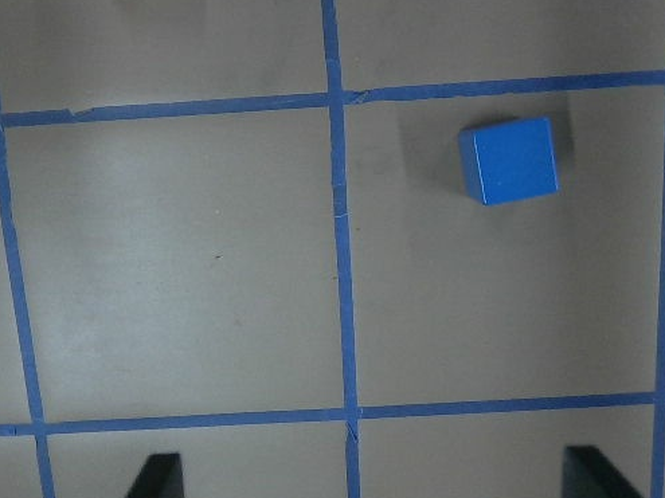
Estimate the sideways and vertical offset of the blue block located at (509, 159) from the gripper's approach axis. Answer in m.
right by 0.108 meters, up by 0.087 meters
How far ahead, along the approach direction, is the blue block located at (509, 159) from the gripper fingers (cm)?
24.9 centimeters
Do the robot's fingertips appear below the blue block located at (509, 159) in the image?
yes
